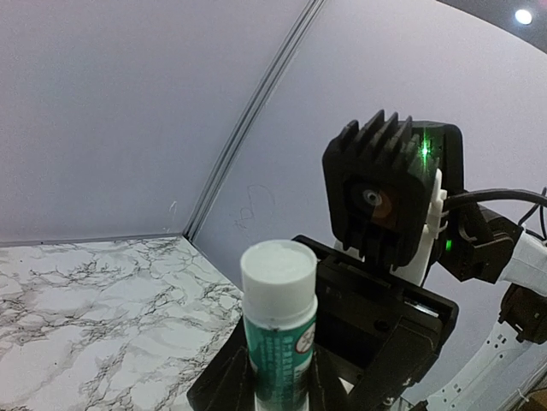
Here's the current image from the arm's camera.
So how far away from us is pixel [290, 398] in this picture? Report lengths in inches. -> The depth of pixel [290, 398] is 3.0 in.
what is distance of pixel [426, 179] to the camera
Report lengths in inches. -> From the lens, pixel [426, 179] is about 3.0 in away.
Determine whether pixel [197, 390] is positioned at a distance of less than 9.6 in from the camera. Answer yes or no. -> yes
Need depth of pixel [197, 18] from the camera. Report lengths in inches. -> Pixel [197, 18] lies at roughly 19.3 in from the camera.
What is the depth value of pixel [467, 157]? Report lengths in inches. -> The camera is separated from pixel [467, 157] by 21.2 in.
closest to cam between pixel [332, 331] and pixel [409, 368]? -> For pixel [332, 331] versus pixel [409, 368], closer to the camera is pixel [409, 368].
